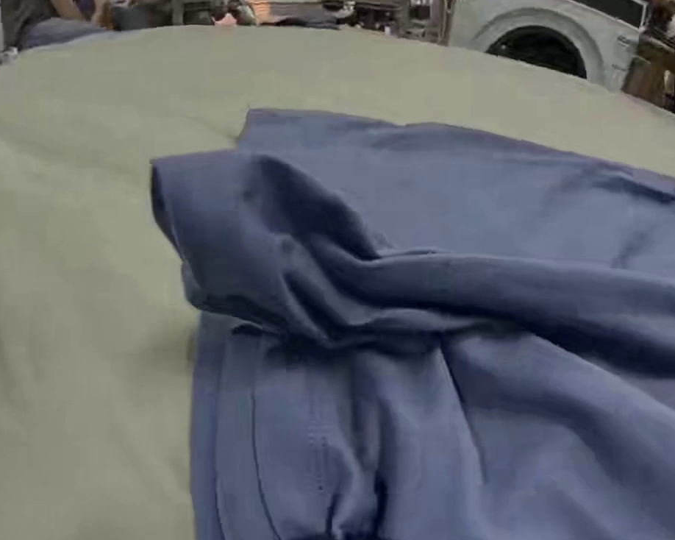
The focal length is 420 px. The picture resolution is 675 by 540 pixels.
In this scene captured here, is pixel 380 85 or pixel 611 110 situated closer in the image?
pixel 380 85

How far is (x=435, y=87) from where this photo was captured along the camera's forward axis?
1.358 feet

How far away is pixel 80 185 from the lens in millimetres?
204

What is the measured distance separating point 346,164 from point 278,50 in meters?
0.359

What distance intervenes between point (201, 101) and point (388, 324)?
0.248 metres

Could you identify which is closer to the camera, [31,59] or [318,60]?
[318,60]

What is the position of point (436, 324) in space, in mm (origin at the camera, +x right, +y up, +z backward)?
(41, -22, -170)

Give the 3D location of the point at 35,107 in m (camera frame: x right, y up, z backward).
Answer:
(-0.290, 0.175, -0.330)

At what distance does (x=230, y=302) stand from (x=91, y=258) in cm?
6.4

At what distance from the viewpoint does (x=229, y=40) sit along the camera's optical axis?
601mm

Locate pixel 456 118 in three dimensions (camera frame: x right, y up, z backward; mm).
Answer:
(98, 130, -332)

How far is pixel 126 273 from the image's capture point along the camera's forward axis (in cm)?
15.3

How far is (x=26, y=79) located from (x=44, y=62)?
151 mm

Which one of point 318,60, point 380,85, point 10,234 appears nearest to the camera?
point 10,234

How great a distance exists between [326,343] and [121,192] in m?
0.131

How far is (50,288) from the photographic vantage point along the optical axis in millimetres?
144

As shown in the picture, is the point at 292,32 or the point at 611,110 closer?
the point at 611,110

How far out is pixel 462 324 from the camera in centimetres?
17.1

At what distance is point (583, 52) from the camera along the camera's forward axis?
1.068m

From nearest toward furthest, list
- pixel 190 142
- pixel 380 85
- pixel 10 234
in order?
pixel 10 234 < pixel 190 142 < pixel 380 85

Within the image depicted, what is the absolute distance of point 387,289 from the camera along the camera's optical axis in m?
0.170

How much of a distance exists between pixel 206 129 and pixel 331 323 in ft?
0.561

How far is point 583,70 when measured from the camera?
111.5 cm
